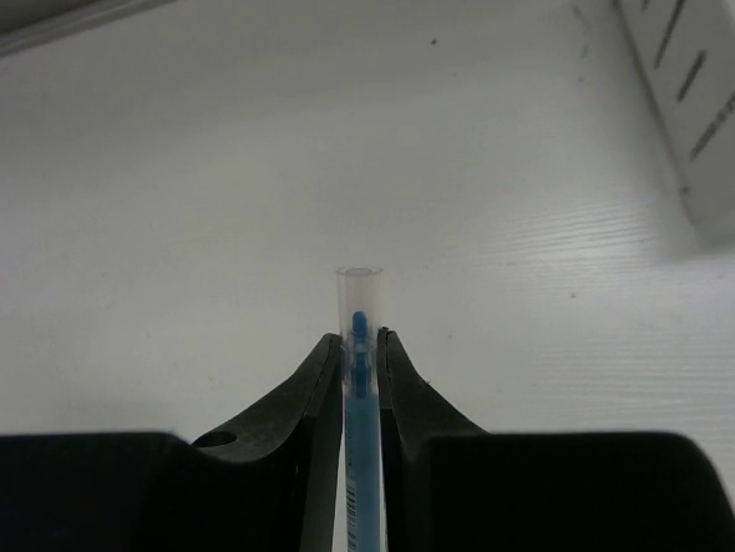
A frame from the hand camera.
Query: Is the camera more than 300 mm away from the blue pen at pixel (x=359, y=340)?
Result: No
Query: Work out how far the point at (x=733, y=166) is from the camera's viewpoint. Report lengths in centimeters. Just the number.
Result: 24.3
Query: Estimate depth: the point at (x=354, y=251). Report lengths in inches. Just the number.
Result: 15.1
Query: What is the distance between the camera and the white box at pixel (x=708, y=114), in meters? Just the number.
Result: 0.251
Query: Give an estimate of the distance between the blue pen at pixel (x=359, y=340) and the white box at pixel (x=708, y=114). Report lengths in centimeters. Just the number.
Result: 23.2
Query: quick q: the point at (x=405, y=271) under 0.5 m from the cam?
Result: Yes
